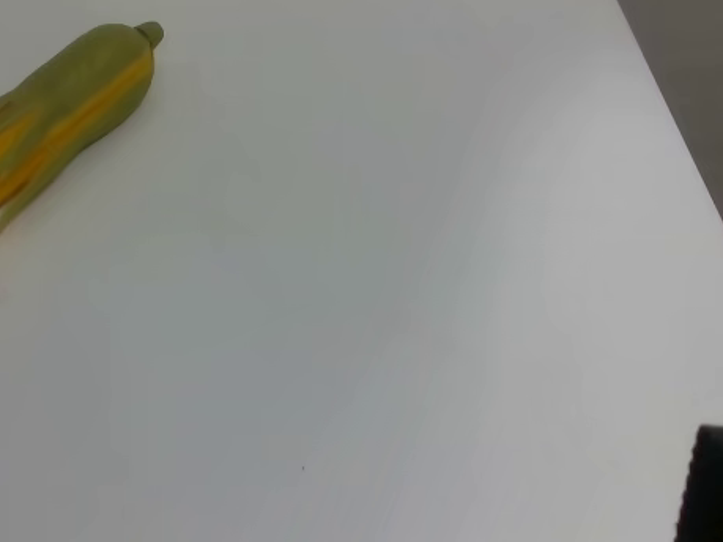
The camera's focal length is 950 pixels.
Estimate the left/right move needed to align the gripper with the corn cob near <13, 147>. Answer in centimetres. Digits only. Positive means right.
-15.2
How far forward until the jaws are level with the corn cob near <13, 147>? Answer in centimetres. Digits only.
36.8
